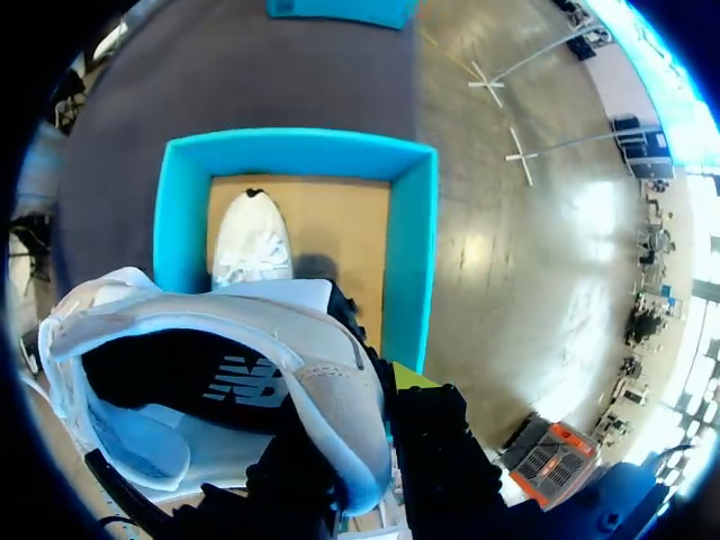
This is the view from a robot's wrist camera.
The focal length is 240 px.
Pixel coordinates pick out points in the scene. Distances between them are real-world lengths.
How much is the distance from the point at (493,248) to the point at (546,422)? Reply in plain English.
I get 216.8 cm.
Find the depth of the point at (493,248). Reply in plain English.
139.0 cm or so.
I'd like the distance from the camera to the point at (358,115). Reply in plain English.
Depth: 33.1 cm.
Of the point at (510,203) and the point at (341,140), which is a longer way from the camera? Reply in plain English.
That's the point at (510,203).
